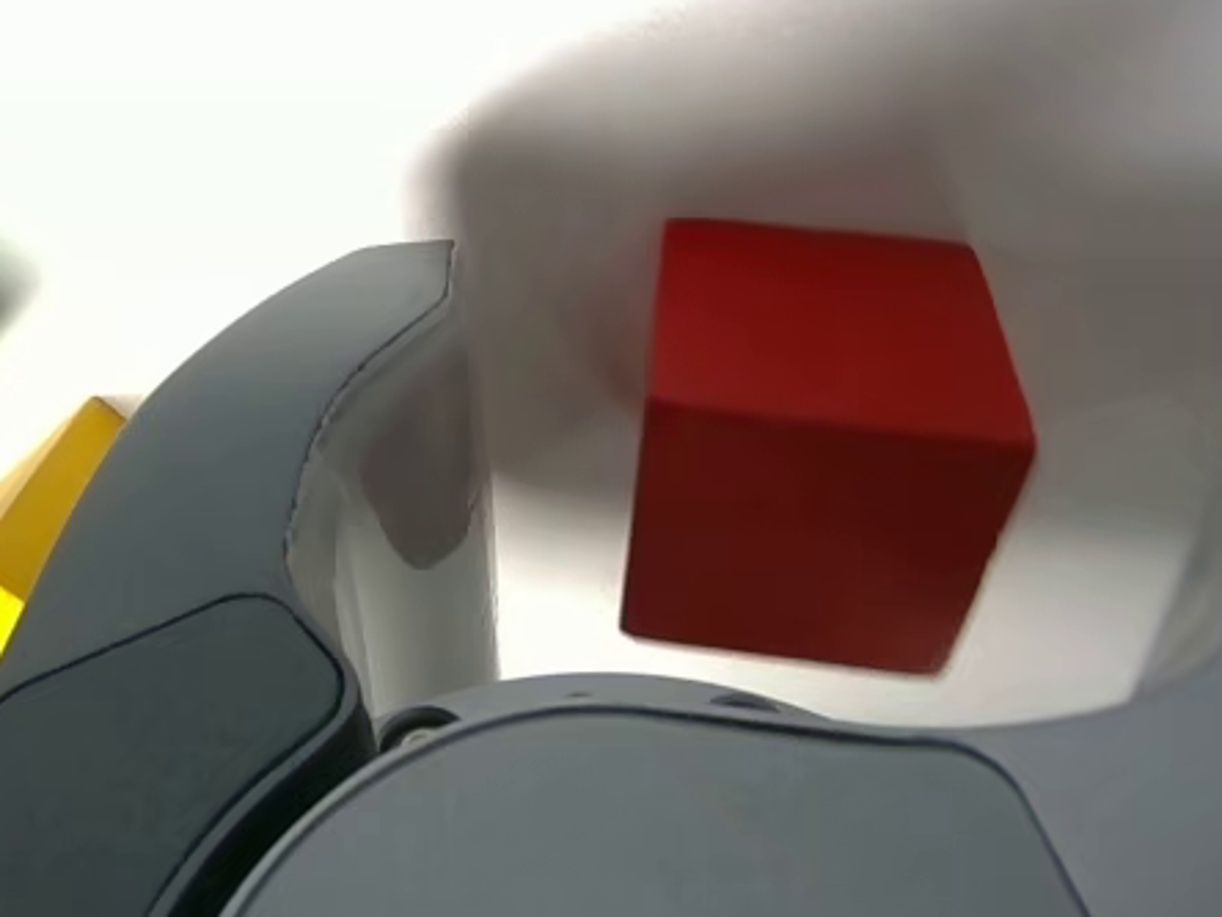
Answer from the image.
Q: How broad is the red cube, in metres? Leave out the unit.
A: 0.039
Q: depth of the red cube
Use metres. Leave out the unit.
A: 0.114
